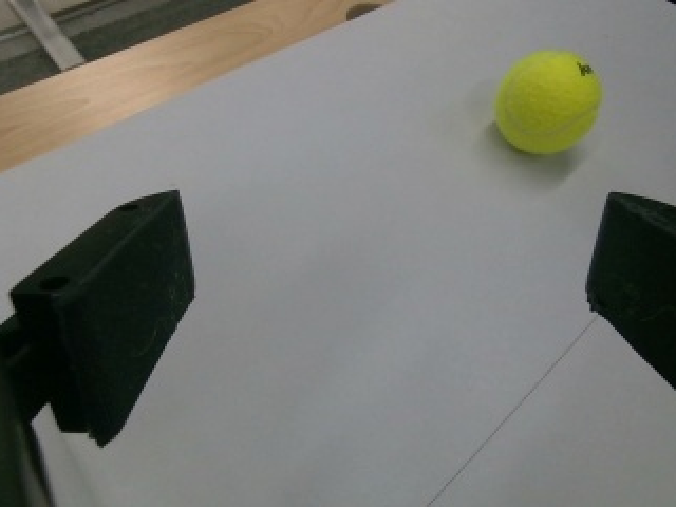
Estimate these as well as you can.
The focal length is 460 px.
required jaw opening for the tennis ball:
64 mm
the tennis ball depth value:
278 mm
